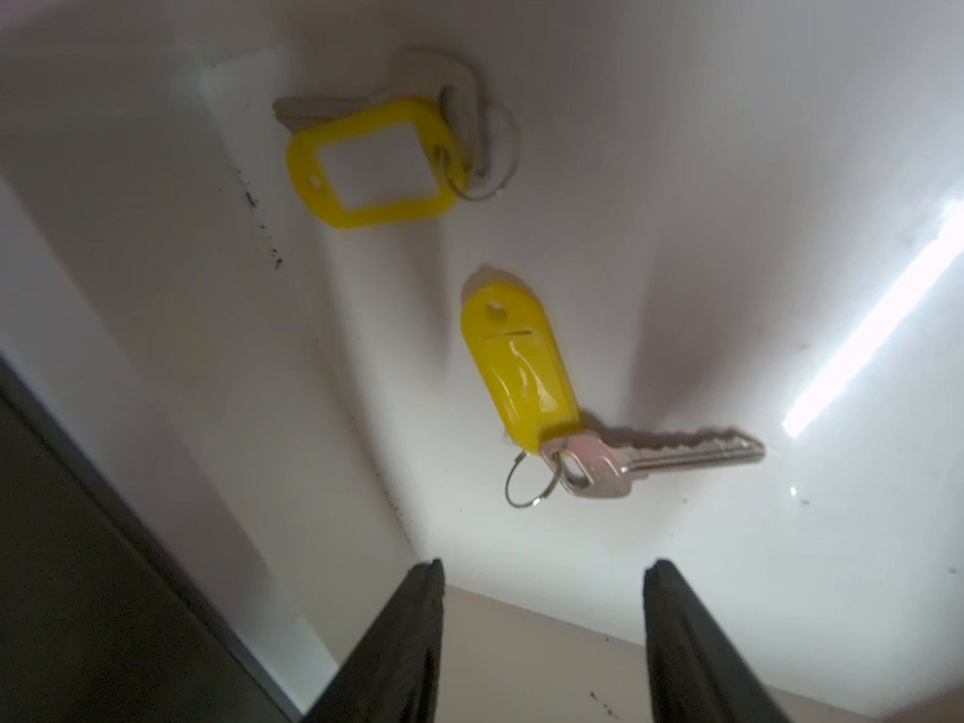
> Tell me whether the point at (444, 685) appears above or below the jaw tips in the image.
Below.
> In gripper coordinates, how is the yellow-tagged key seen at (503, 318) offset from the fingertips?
Left by 9 millimetres, up by 40 millimetres, forward by 34 millimetres.
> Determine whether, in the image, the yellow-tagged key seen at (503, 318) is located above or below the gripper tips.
Above.
